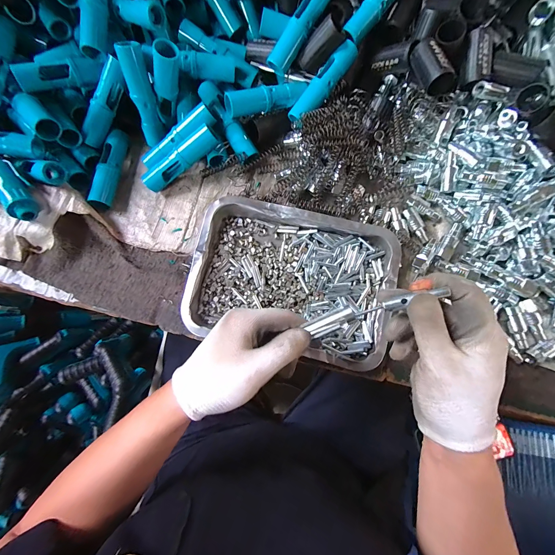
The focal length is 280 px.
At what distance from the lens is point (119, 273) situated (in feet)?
1.28

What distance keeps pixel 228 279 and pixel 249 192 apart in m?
0.13

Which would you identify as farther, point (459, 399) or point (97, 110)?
point (97, 110)

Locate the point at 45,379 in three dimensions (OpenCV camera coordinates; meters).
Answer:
(-0.499, 0.218, 0.597)

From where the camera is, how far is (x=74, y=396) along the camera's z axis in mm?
601

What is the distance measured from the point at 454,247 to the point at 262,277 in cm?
25.7

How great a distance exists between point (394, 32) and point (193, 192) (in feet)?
1.24

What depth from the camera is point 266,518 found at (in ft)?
0.83

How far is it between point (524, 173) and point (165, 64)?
485 mm

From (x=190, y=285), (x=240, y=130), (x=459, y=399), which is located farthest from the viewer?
(x=240, y=130)

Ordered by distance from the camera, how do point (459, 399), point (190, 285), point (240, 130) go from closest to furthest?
point (459, 399) < point (190, 285) < point (240, 130)

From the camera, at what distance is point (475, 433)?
0.20 metres

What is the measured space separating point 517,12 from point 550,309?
404mm

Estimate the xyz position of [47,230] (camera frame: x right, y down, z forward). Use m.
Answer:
(-0.304, -0.062, 0.366)

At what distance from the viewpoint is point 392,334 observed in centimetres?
23.2

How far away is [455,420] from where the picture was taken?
199 millimetres

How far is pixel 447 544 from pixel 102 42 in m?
0.67

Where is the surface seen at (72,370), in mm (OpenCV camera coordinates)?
(-415, 188, 564)

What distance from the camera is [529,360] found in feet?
1.11

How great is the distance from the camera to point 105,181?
40.0cm

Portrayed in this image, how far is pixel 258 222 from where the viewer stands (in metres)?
0.38

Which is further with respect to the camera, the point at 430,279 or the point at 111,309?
the point at 111,309

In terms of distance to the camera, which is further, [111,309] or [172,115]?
[172,115]
